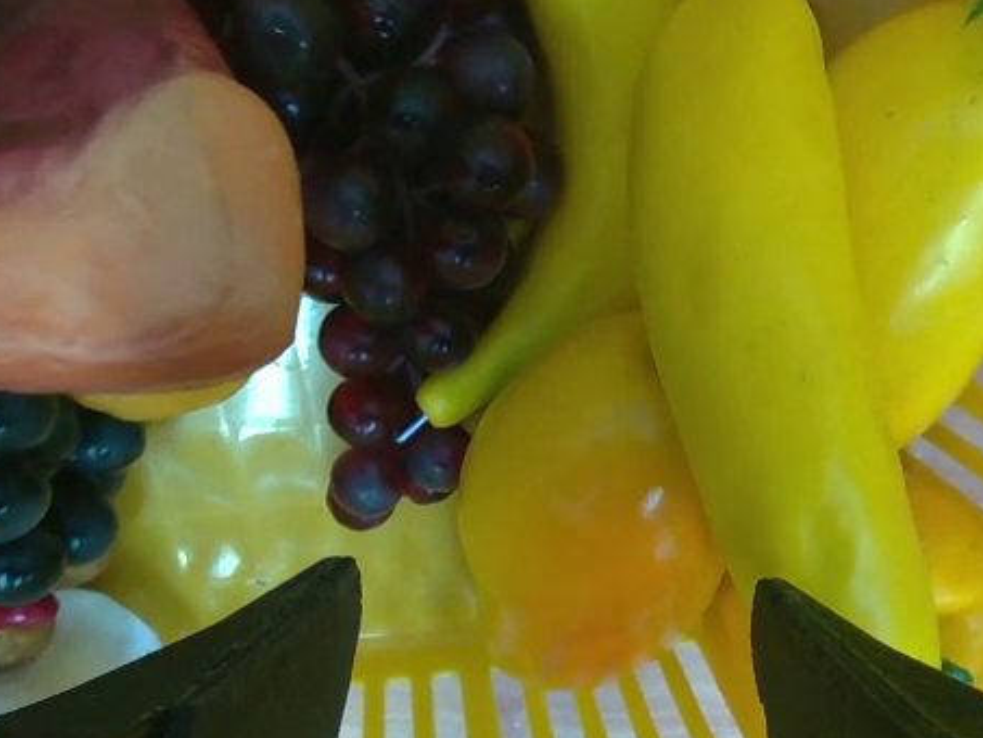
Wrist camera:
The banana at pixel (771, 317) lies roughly 58 mm from the fingertips.
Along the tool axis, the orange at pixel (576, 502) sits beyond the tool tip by 28 mm.
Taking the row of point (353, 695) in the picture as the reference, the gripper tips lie above it.
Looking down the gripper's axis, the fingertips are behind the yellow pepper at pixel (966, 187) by 58 mm.
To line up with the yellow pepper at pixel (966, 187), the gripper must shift right.
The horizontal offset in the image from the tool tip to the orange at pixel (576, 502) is 4 mm to the right.
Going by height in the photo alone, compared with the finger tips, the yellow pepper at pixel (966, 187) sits higher.
